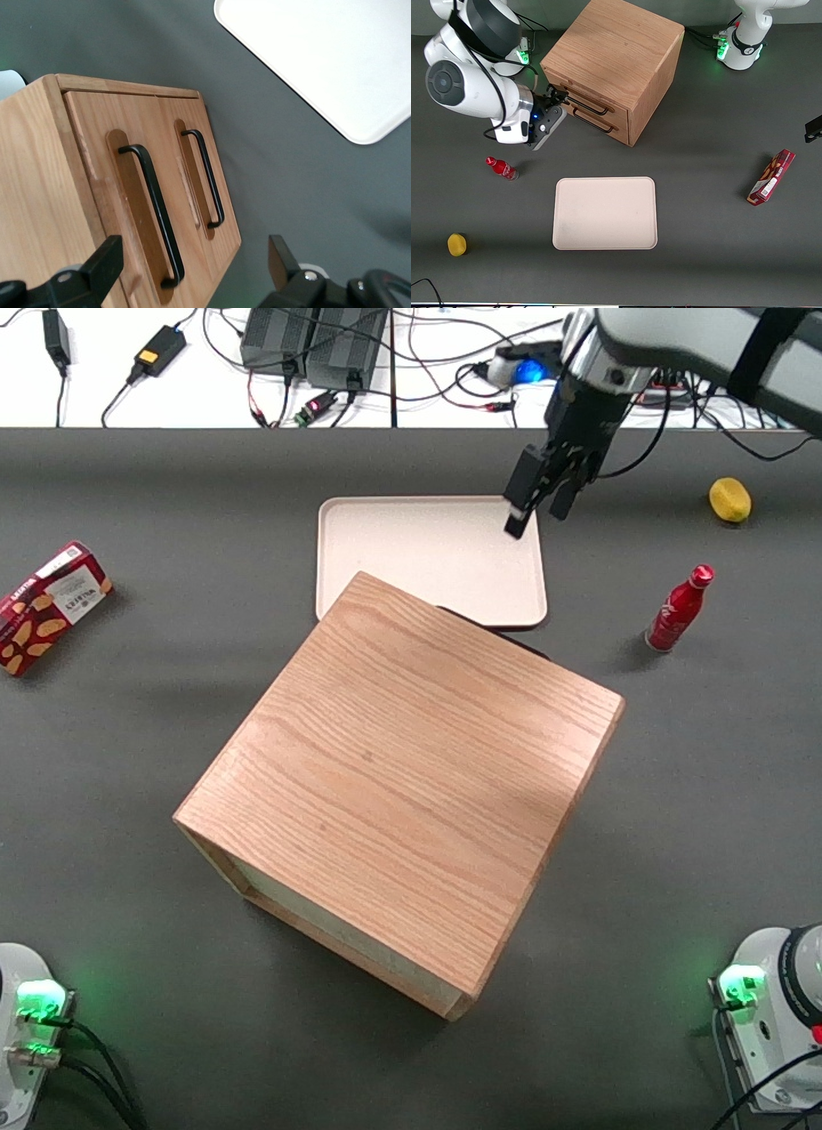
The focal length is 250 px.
**If we only count the gripper's forward direction, how far is the black handle at (161, 211) from the fingertips (centimetres)? No need to be exact. Write numbers in words.**
Twelve centimetres

**Does the black handle at (161, 211) appear on the left or right relative to the tool tip?**
Left

